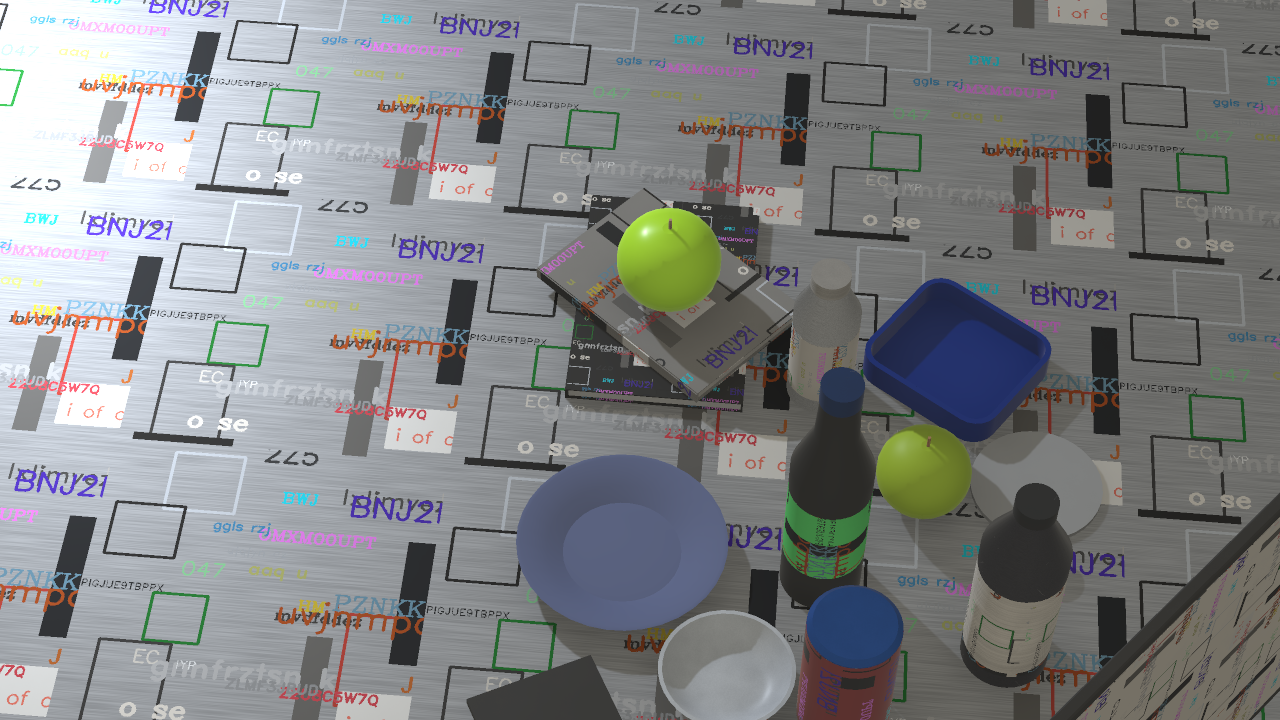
the depth at the book at (x=677, y=336)? (in metres) Just the number.
2.08
How far off is the spot at (x=537, y=174) from whoever took this picture? (in metres) Just the number.
2.21
Tell me the distance from the viewpoint to the bottle at (x=828, y=494). (in metres) Just the number.
1.84
Estimate depth: the can at (x=849, y=656). (in metres) Just the number.
1.78
Depth of the bowl at (x=726, y=667) from the viewer? (in metres) Just the number.
1.91
how far the book at (x=677, y=336) from the spot at (x=1051, y=470)
(in metres) Just the number.
0.31
